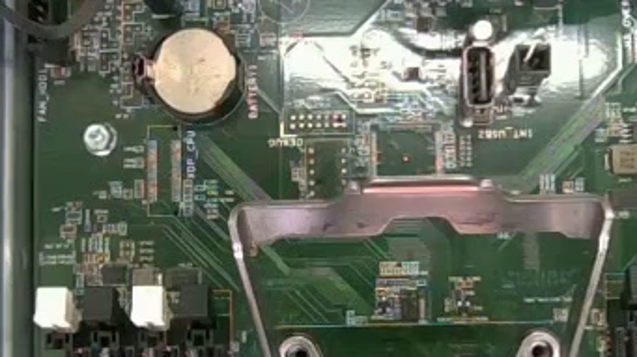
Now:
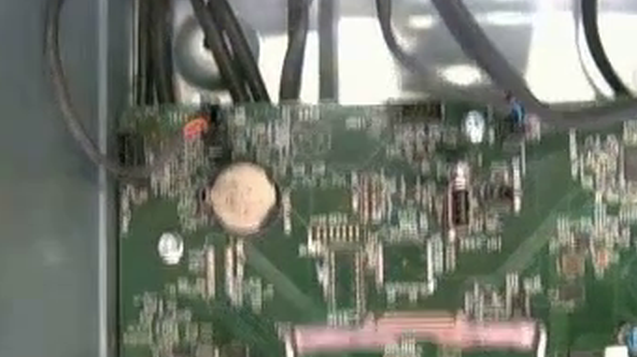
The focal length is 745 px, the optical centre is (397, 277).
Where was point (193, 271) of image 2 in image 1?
[129, 173]
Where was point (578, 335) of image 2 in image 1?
[633, 256]
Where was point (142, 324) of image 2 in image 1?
[64, 241]
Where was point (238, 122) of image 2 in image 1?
out of view
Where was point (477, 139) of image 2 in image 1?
out of view
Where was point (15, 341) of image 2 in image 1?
out of view
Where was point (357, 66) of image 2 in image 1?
out of view
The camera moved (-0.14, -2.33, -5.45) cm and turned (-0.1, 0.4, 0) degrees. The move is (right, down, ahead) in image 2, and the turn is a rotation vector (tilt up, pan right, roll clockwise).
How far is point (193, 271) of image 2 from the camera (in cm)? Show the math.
Match in image 1: (129, 173)
Lens distortion: small
Without the rotation = (129, 173) rotated by (0.1, -0.4, 0) degrees = (123, 171)
Disparity in y = 171 − 271 = -100 px
Pixels from centre = 171 − 277 = -106 px
Depth = (focal length × move down − pixels from centre × move ahead) ÷ disparity = (745 × (-2.33) − (-106) × (-5.45)) ÷ (-100) = (-1735.85 − 577.7) ÷ (-100) = -2313.55 ÷ (-100) = 23.1 cm
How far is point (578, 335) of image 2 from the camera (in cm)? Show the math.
Match in image 1: (633, 256)
Lens distortion: small
Without the rotation = (633, 256) rotated by (0.1, -0.4, 0) degrees = (627, 255)
Disparity in y = 255 − 335 = -80 px
Pixels from centre = 255 − 277 = -22 px
Depth = (focal length × move down − pixels from centre × move ahead) ÷ disparity = (745 × (-2.33) − (-22) × (-5.45)) ÷ (-80) = (-1735.85 − 119.9) ÷ (-80) = -1855.75 ÷ (-80) = 23.2 cm
